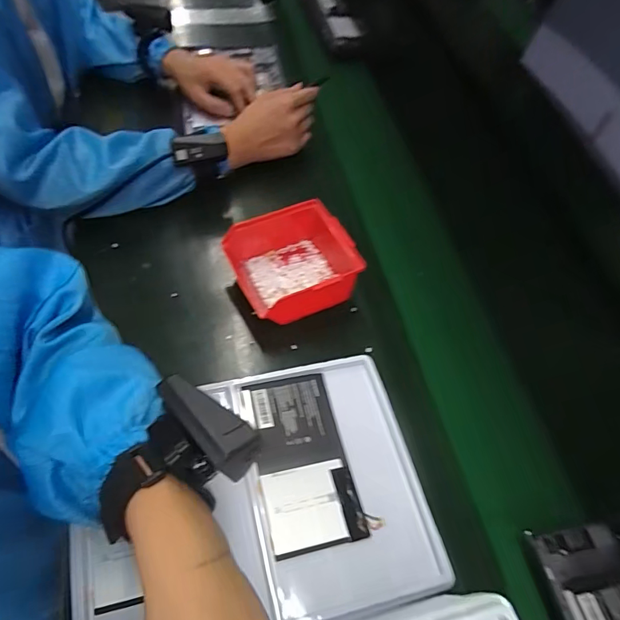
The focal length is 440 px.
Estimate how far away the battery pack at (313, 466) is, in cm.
44.4
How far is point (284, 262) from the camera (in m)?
0.503
